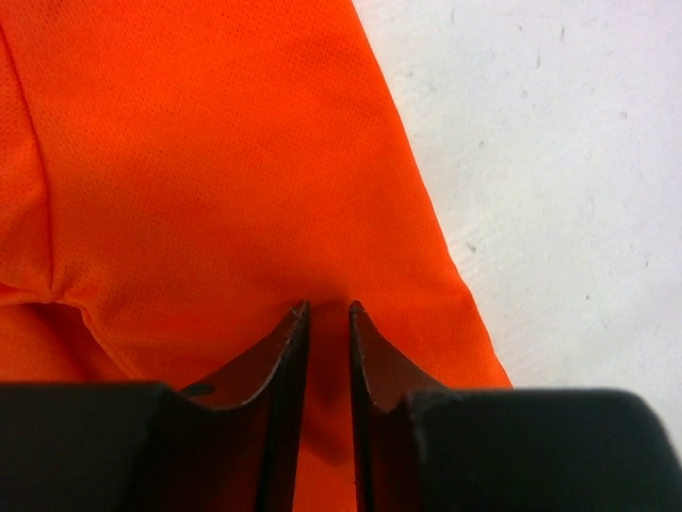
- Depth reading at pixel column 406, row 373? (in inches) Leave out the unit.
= 3.4
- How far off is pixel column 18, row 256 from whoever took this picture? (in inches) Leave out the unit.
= 4.5
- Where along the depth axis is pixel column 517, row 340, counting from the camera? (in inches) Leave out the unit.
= 6.8
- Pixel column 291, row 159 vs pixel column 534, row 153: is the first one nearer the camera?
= Yes.
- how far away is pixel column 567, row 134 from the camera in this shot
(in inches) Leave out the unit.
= 6.4
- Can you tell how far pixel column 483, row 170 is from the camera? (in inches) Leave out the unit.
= 6.2
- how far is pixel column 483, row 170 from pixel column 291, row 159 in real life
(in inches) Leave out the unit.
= 2.9
